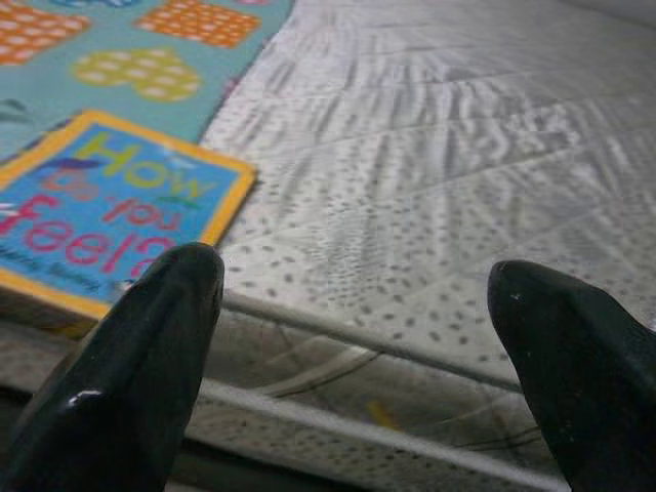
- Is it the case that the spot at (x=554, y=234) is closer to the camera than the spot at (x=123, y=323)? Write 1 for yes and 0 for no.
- 0
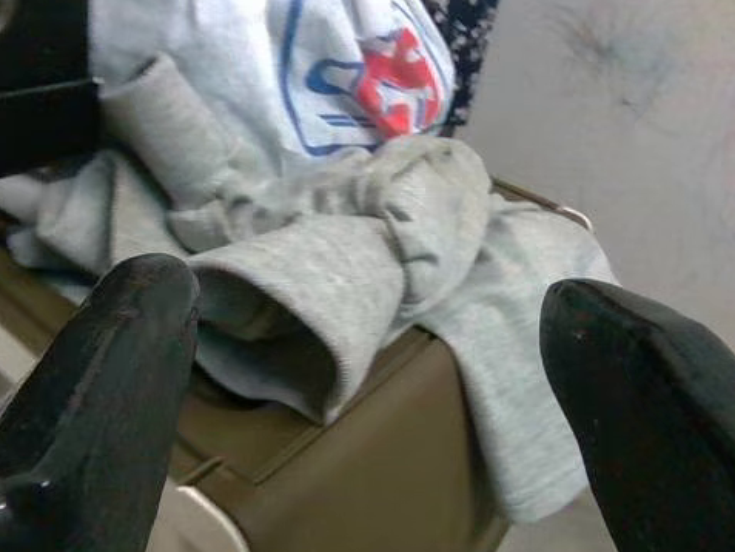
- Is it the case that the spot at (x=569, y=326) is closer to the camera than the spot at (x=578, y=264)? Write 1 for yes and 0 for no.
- 1
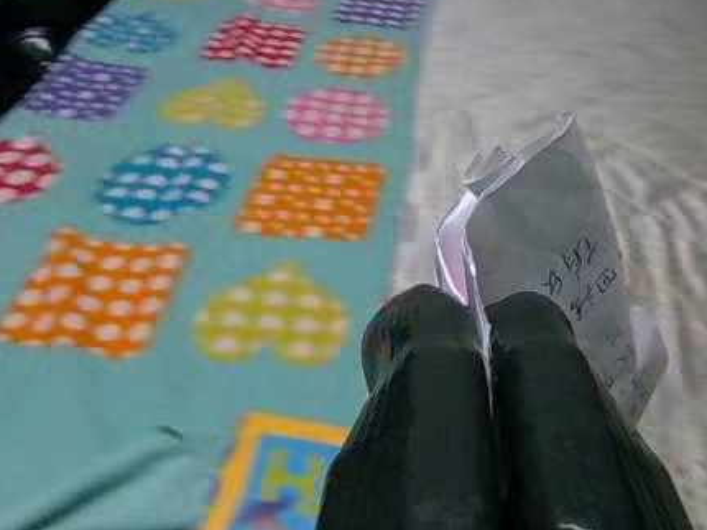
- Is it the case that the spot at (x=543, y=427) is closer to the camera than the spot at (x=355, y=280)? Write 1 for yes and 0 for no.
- 1
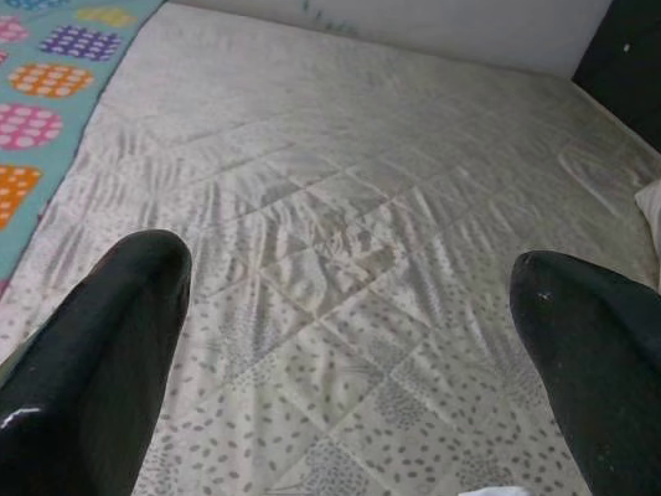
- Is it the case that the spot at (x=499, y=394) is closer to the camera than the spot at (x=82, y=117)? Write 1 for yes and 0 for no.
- 1
